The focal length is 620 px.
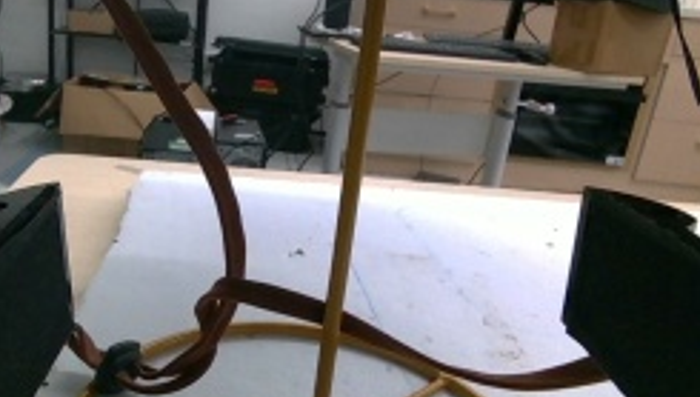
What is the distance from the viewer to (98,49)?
10.223 ft

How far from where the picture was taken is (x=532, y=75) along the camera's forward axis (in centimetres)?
165.9

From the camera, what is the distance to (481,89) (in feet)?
8.962

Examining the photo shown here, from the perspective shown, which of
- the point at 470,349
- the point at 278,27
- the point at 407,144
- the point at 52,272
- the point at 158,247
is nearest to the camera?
the point at 52,272

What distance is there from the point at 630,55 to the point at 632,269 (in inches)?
72.35

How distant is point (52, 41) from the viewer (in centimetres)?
290.4

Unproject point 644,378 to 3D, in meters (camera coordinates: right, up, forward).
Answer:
(0.040, -0.025, 0.093)

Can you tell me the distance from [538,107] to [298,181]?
264.4 centimetres

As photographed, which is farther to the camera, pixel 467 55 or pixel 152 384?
pixel 467 55

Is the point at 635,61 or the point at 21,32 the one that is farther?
the point at 21,32

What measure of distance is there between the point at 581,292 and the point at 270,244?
288 millimetres

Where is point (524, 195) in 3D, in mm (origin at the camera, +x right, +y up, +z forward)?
(147, 3, 562)

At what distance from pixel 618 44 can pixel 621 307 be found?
1.792m

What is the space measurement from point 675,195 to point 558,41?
172.5 cm

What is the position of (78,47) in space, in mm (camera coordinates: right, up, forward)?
(-1436, 804, 3101)

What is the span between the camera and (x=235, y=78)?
9.341 feet

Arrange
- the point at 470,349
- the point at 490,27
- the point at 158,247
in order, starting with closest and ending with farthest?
1. the point at 470,349
2. the point at 158,247
3. the point at 490,27

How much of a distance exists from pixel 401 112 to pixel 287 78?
0.868 meters

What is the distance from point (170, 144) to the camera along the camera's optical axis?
5.250 feet

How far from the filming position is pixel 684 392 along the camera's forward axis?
8.6cm

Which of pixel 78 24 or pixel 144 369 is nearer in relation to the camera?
pixel 144 369

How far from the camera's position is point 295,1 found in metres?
3.265

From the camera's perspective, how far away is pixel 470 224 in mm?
472
